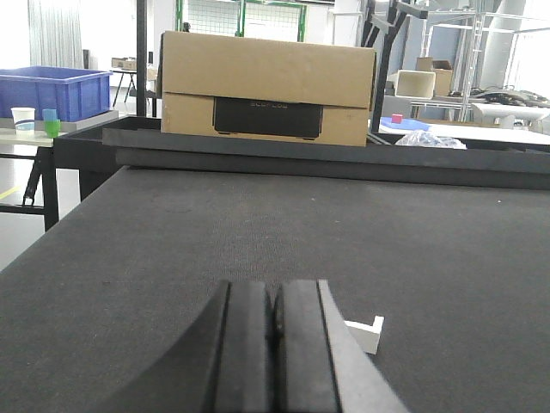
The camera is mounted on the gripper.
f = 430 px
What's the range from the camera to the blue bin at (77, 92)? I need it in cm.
147.2
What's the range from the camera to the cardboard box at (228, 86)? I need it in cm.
90.9
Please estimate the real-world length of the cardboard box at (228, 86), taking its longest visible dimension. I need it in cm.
45.5
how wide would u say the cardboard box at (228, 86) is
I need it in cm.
20.8
